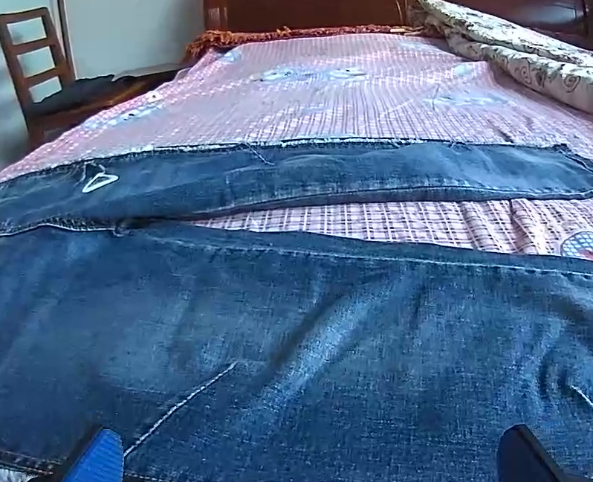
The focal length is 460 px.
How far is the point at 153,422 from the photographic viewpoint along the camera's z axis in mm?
191

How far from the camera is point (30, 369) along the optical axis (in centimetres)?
22.6

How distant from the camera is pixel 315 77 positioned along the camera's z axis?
982mm

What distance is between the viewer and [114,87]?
147.7cm

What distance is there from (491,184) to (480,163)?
4.0 centimetres

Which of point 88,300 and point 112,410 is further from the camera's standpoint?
point 88,300

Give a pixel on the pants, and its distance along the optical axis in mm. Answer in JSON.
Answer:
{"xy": [312, 341], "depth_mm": 231}

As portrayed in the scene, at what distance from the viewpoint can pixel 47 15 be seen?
4.942 ft

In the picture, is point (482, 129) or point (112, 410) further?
point (482, 129)

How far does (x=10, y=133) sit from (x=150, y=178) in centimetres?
158.2

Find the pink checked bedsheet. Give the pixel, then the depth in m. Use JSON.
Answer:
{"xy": [386, 103], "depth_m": 0.737}

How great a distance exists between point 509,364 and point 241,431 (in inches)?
5.19

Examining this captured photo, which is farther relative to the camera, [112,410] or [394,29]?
[394,29]

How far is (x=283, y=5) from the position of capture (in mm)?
1756

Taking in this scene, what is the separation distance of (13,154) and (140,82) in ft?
2.036

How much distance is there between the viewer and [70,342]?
24.4 cm

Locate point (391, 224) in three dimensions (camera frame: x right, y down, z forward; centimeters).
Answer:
(7.3, -1.4, 34.7)

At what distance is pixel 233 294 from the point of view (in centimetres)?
27.4

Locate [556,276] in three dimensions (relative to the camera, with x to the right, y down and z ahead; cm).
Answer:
(16.1, 1.8, 25.3)
